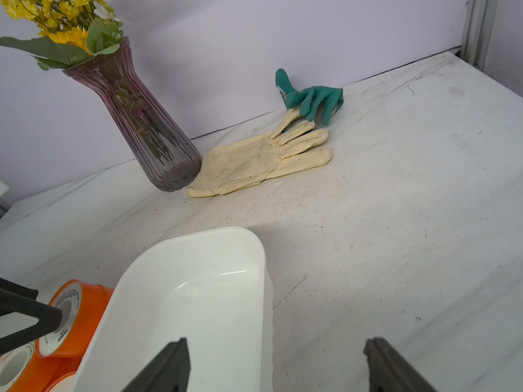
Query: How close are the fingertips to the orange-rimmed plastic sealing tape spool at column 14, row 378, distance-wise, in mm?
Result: approximately 319 mm
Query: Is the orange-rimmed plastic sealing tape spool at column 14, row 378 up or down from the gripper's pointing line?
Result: down
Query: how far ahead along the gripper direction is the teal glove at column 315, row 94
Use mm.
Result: approximately 407 mm
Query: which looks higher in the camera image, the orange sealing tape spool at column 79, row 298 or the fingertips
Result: the orange sealing tape spool at column 79, row 298
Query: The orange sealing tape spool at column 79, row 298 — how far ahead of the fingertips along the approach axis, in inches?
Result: approximately 5.1 in
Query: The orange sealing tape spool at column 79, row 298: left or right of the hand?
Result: left
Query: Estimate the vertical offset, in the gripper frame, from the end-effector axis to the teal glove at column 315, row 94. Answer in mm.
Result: up: 63 mm
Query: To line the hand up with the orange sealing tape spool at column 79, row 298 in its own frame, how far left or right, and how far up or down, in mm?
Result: left: 204 mm; down: 104 mm
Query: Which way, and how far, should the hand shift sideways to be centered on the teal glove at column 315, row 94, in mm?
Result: right: 70 mm
